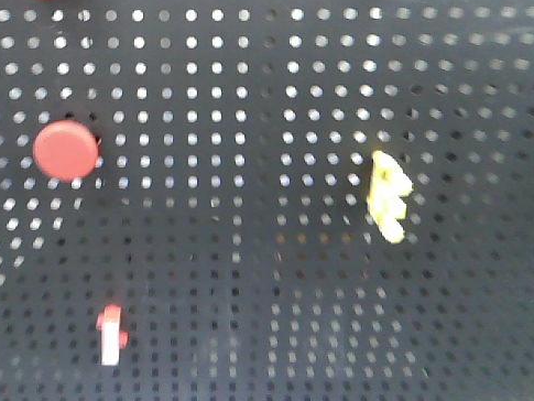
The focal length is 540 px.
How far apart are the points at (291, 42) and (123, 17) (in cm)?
9.9
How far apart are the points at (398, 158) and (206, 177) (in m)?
0.13
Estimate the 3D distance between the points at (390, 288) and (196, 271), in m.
0.14
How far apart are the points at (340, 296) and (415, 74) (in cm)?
16.8
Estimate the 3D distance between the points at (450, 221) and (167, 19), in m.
0.24
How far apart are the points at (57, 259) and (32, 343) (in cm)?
8.4
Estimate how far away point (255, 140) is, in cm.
34.8
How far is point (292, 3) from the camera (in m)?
0.31
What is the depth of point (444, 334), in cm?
41.8
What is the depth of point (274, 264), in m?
0.39
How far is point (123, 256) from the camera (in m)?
0.39
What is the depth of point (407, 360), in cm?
43.0
